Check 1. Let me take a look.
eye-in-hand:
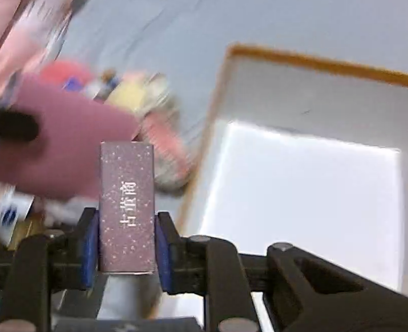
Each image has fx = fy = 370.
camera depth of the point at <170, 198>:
39.1 cm.
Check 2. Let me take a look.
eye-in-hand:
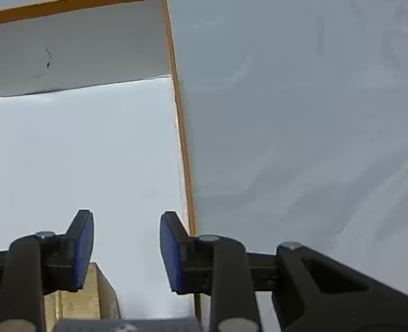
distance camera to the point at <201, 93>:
40.5 cm.
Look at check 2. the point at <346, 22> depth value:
50.8 cm.
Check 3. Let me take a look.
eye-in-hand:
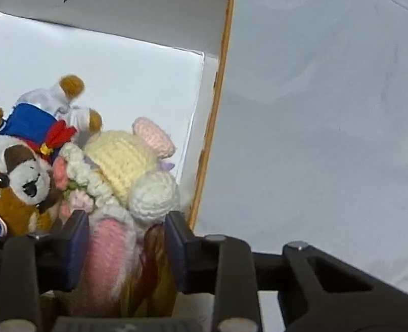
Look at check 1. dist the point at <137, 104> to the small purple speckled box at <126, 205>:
23.4 cm.
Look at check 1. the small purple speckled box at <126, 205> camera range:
14.3 cm.
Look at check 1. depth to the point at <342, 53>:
52.6 cm.
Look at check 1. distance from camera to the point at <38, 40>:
48.7 cm.
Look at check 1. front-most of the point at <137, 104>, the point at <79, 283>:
The point at <79, 283>.
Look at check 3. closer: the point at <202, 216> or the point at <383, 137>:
The point at <202, 216>.
